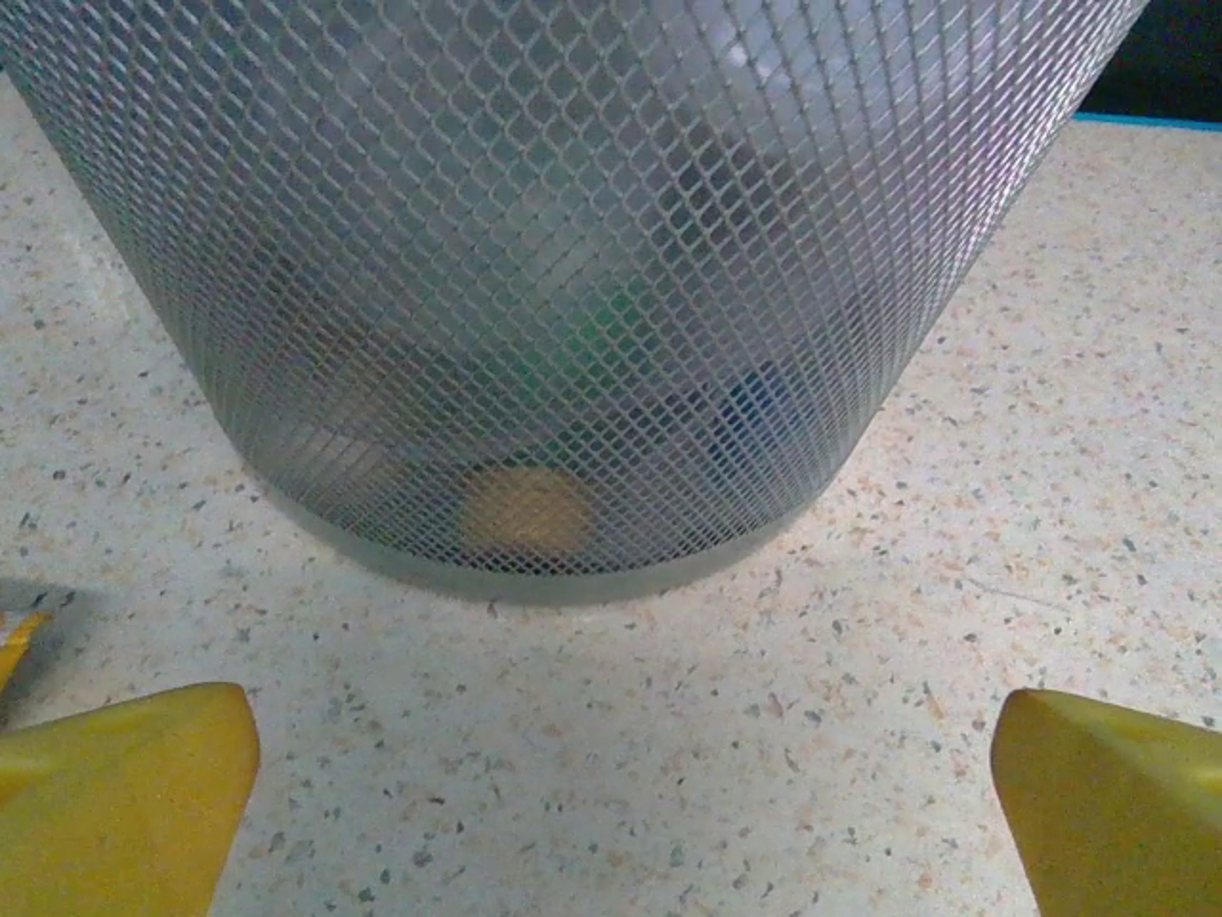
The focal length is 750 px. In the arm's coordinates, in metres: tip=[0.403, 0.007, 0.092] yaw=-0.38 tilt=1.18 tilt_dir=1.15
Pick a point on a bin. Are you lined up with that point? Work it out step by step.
Bin: pixel (575, 287)
Where the gripper would land if lowered vertically: (582, 869)
Error right in the image ≈ -0.009 m
Error up in the image ≈ 0.050 m
Image right, in the arm's axes = (cos(yaw), sin(yaw)) = (cos(-0.38), sin(-0.38)) = (0.929, -0.371)
Image up, in the arm's axes = (-sin(yaw), cos(yaw)) = (0.371, 0.929)
Move = error right · image right + error up · image up = -0.009 · (0.929, -0.371) + 0.050 · (0.371, 0.929) = (0.010, 0.050) m
Target = tip + move = (0.403, 0.007) + (0.010, 0.050) = (0.413, 0.057) m
Length of the move = √(0.010² + 0.050²) = 0.051 m
Lined up (within 0.02 m)? 0.051 ≥ 0.02, so no
